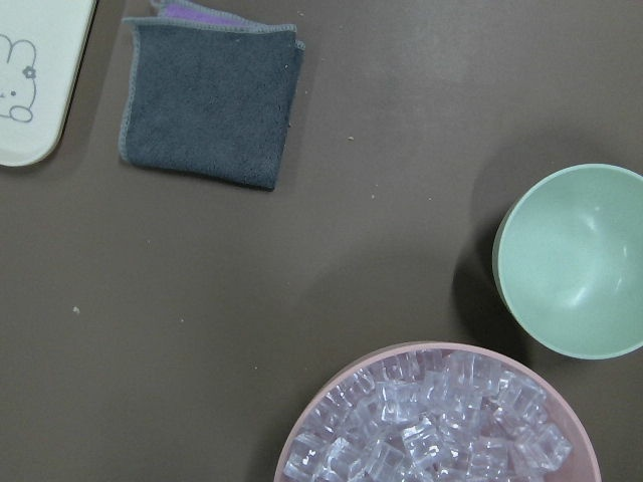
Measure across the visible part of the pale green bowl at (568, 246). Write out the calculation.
True size ~ 12.9 cm
Edge pixels: (568, 168), (568, 354)
Size in pixels = 354 - 168 = 186 px
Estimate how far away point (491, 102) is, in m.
0.372
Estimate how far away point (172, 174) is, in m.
0.368
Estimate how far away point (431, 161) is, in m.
0.372
